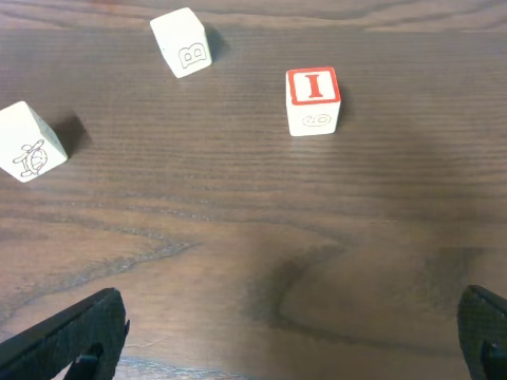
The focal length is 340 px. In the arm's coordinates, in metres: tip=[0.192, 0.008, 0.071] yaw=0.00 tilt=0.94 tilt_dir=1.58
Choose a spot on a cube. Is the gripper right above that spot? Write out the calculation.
Cube: at (177, 27)
Going straight down, the gripper lands at: (288, 343)
Offset right in the image ≈ -0.076 m
Offset up in the image ≈ 0.192 m
Image right, in the arm's axes = (cos(yaw), sin(yaw)) = (cos(0.00), sin(0.00)) = (1.000, 0.000)
Image up, in the arm's axes = (-sin(yaw), cos(yaw)) = (0.000, 1.000)
Move = offset right × image right + offset up × image up = -0.076 × (1.000, 0.000) + 0.192 × (0.000, 1.000) = (-0.076, 0.192) m
Target = tip + move = (0.192, 0.008) + (-0.076, 0.192) = (0.116, 0.200) m
Length of the move = √((-0.076)² + 0.192²) = 0.206 m
Lined up (within 0.02 m)? 0.206 ≥ 0.02, so no
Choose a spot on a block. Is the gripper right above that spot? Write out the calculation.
Block: at (20, 144)
Going straight down, the gripper lands at: (288, 343)
Offset right in the image ≈ -0.152 m
Offset up in the image ≈ 0.098 m
Image right, in the arm's axes = (cos(yaw), sin(yaw)) = (cos(0.00), sin(0.00)) = (1.000, 0.000)
Image up, in the arm's axes = (-sin(yaw), cos(yaw)) = (0.000, 1.000)
Move = offset right × image right + offset up × image up = -0.152 × (1.000, 0.000) + 0.098 × (0.000, 1.000) = (-0.152, 0.098) m
Target = tip + move = (0.192, 0.008) + (-0.152, 0.098) = (0.040, 0.106) m
Length of the move = √((-0.152)² + 0.098²) = 0.181 m
Lined up (within 0.02 m)? 0.181 ≥ 0.02, so no
